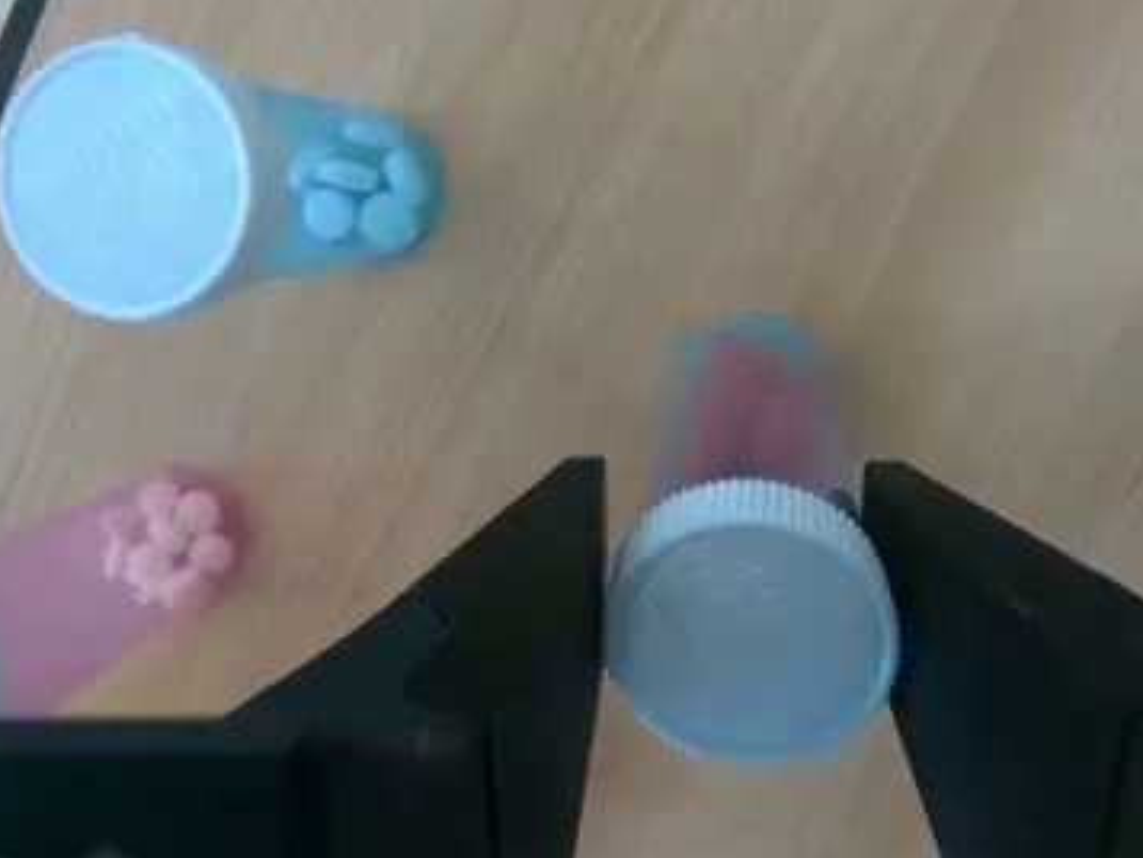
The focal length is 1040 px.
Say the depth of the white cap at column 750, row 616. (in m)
It's roughly 0.088m from the lens.
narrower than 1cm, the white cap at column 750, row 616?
No
